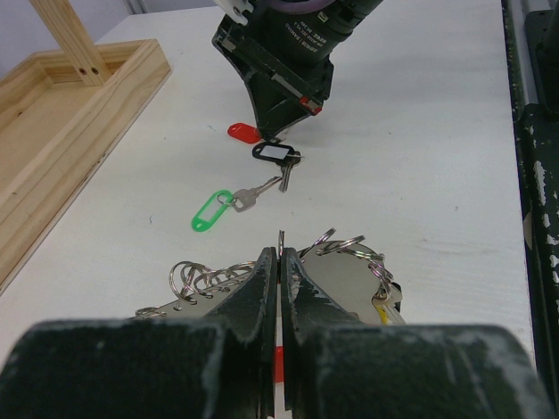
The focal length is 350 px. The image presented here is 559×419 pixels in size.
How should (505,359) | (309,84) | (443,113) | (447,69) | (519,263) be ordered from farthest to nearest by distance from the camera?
(447,69), (443,113), (309,84), (519,263), (505,359)

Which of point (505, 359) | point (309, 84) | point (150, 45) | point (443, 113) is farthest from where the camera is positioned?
point (150, 45)

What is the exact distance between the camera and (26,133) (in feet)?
1.586

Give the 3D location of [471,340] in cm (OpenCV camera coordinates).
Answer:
(1.8, 1.2, 3.2)

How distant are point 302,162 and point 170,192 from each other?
0.440 feet

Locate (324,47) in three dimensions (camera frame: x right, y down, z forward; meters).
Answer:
(0.033, -0.118, 0.251)

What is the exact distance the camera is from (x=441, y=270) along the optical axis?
23.5 centimetres

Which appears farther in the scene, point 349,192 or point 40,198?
point 40,198

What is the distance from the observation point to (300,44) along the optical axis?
0.250m

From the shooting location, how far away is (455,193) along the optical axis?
274 millimetres

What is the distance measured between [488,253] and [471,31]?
326mm

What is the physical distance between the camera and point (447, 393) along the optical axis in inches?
1.15

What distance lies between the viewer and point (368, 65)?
1.380 ft

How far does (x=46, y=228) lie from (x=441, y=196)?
0.368m

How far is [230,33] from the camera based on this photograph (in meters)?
0.249

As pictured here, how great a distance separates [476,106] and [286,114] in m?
0.187

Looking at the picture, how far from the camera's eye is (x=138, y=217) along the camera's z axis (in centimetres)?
33.5

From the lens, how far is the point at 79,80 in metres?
0.551

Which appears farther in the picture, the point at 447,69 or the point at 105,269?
the point at 447,69

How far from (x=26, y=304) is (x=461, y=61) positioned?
0.496 m

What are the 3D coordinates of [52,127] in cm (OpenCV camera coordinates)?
(-31.3, -11.4, 47.9)

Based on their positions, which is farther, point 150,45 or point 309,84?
point 150,45

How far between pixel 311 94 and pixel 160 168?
0.192 metres
